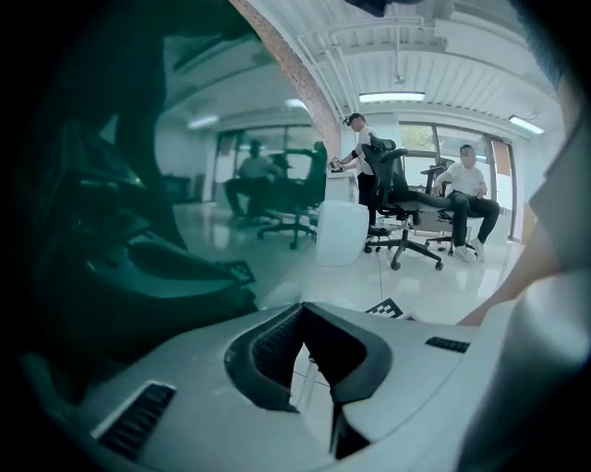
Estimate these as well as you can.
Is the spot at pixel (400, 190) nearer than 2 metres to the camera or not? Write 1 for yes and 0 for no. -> 1
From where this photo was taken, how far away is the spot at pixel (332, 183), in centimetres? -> Approximately 148.4 centimetres.
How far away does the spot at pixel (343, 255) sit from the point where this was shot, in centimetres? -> Close to 91.6 centimetres.
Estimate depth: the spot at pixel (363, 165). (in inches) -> Somewhere near 52.0 inches.
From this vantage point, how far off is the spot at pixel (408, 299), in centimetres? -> Around 51.6 centimetres.
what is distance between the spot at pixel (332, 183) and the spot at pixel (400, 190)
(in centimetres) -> Best guess: 70.5 centimetres.
